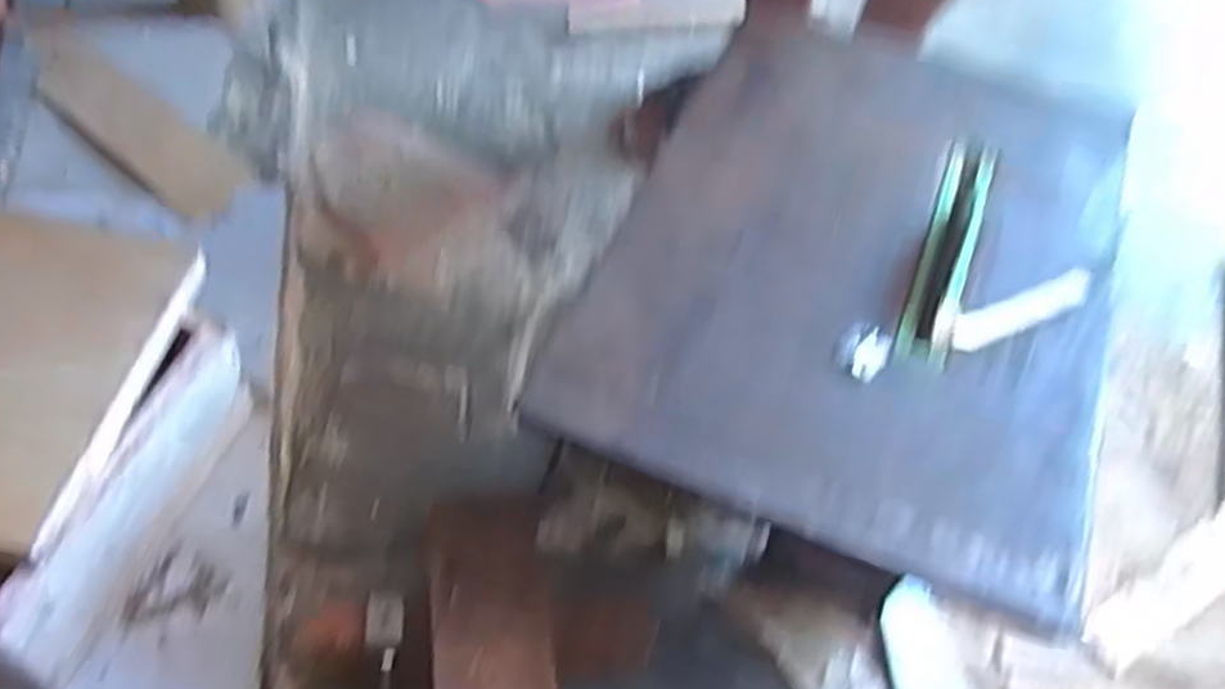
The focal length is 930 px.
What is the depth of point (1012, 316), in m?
0.614
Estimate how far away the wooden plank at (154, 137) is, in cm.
103.4
